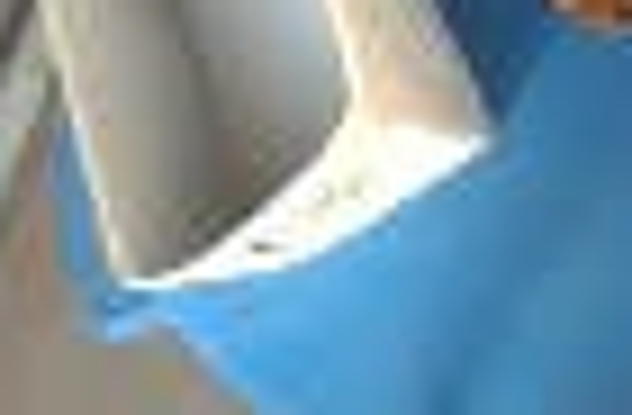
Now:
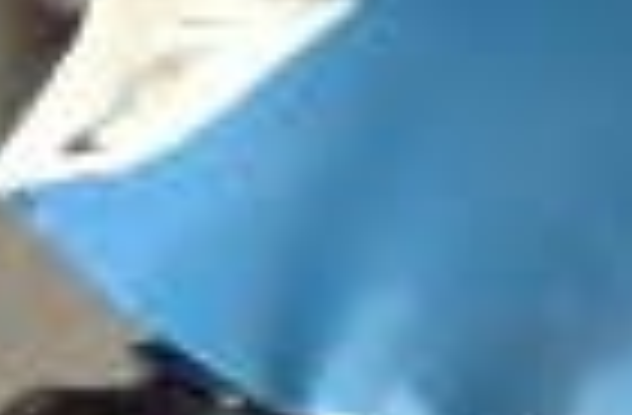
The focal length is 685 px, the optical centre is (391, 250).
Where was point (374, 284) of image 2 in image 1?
[503, 376]
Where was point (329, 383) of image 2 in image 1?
out of view
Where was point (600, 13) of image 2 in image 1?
out of view
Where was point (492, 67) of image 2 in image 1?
[598, 194]
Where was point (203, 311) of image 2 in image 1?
[333, 396]
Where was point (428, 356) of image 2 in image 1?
out of view
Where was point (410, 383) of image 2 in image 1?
out of view
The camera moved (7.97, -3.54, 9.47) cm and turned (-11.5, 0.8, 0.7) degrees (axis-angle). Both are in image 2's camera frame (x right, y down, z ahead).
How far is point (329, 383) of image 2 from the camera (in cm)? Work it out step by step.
Match in image 1: out of view, so can't triangulate
Estimated depth ≈ 43.2 cm
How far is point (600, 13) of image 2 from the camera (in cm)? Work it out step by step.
Match in image 1: out of view, so can't triangulate
Estimated depth ≈ 29.6 cm
